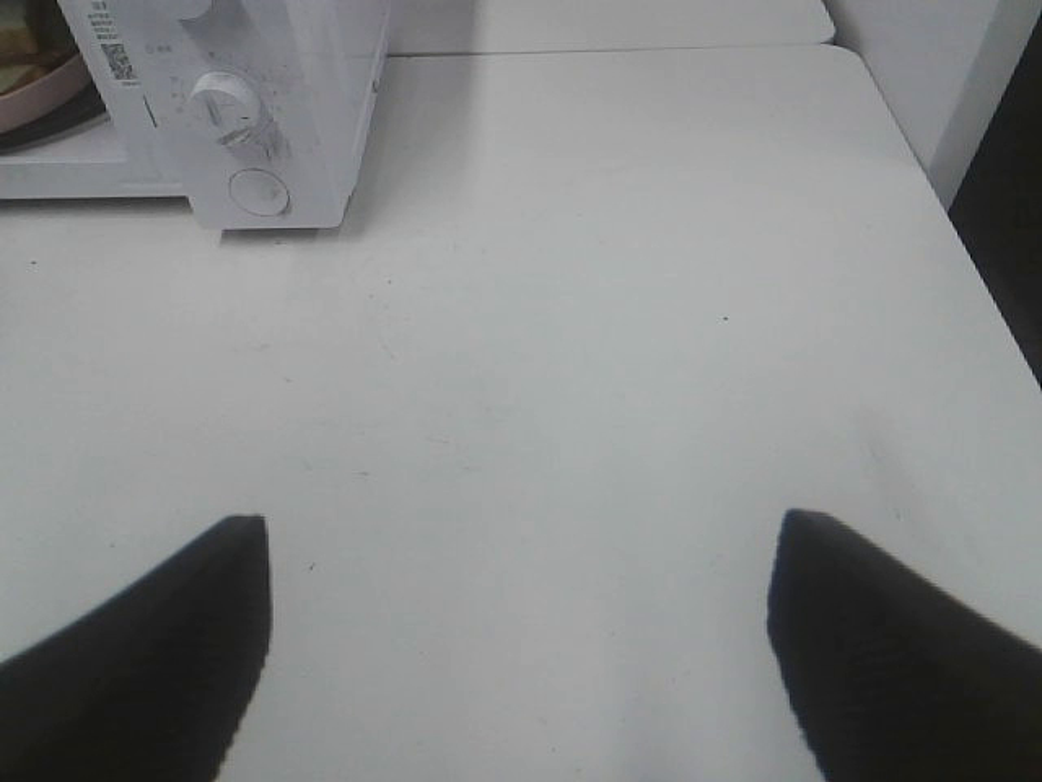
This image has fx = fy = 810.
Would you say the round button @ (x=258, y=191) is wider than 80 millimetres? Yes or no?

No

